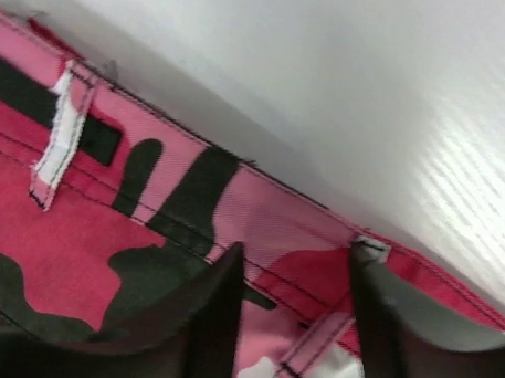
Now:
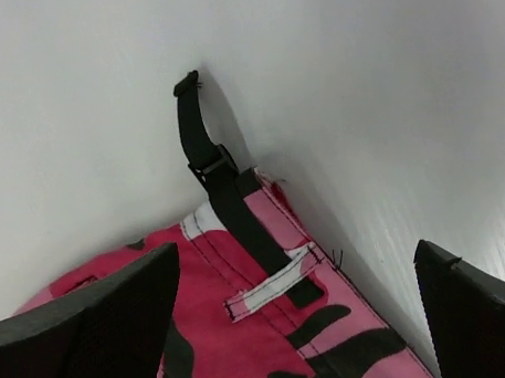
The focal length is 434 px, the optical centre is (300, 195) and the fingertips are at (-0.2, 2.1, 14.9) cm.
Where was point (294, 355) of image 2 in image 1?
[131, 225]
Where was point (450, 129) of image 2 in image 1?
out of view
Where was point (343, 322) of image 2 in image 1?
[163, 162]
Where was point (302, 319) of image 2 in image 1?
[117, 178]
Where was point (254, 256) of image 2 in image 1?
[23, 111]
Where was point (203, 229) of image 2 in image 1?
out of view
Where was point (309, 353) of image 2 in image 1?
[146, 215]
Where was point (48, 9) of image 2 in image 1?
out of view
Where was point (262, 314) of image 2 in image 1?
[71, 188]
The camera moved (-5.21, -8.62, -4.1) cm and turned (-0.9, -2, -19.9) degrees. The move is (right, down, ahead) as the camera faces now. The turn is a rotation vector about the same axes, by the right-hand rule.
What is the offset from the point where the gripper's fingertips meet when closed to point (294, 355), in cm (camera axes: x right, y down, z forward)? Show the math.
Same point in image 1: (131, 225)
Lens distortion: small
Corrected for the turn = (131, 225) rotated by (0.9, 2, 19.9) degrees = (149, 162)
Disparity in y = 162 − 355 = -193 px
Pixels from centre = 162 − 195 = -33 px
Depth = (focal length × move down − pixels from centre × move ahead) / disparity = (434 × (-8.62) − (-33) × (-4.1)) / (-193) = (-3741.08 − 135.3) / (-193) = -3876.38 / (-193) = 20.1 cm
Right of the camera = (x − centre x) × depth / focal length = (294 − 300) × 20.1 / 434 = -0.3 cm
Down from the camera = (y − centre y) × depth / focal length = (355 − 195) × 20.1 / 434 = 7.4 cm
From the fingertips = (right, down, depth) − fingertips = (-0.3, 7.4, 20.1) − (-0.2, 2.1, 14.9) = (-0.1, 5.3, 5.2) cm
If I closed now, would that point be between the fingertips? no
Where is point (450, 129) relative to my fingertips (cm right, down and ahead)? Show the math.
Same point in image 1: out of view, so can't triangulate
Depth by eye ≈ 17.4 cm
Right of the camera = (x − centre x) × depth / focal length = (450 − 300) × 17.4 / 434 = 6.0 cm
Down from the camera = (y − centre y) × depth / focal length = (129 − 195) × 17.4 / 434 = -2.6 cm
From the fingertips = (right, down, depth) − fingertips = (6.0, -2.6, 17.4) − (-0.2, 2.1, 14.9) = (6.2, -4.7, 2.5) cm
If I closed now, would that point be between the fingertips? no
